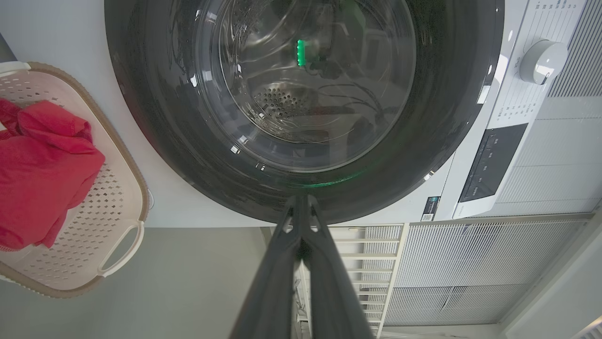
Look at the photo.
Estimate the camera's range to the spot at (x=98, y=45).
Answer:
35.4 cm
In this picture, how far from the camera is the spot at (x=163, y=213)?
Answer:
48.6 cm
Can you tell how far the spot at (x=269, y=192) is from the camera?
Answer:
43.7 cm
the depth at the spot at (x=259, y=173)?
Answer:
44.2 cm
